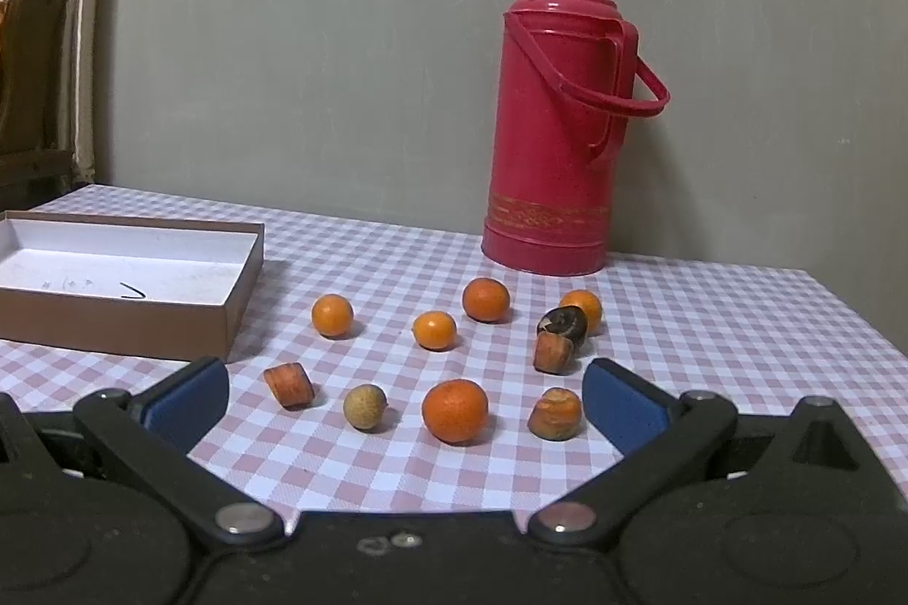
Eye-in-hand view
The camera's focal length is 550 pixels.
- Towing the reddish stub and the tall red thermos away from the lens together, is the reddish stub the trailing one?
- Yes.
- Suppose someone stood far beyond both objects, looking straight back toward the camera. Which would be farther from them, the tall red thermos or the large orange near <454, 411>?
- The large orange.
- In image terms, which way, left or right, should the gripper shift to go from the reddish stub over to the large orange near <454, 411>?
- Right.
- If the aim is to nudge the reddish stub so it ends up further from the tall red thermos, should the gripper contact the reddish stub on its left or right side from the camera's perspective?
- Right.
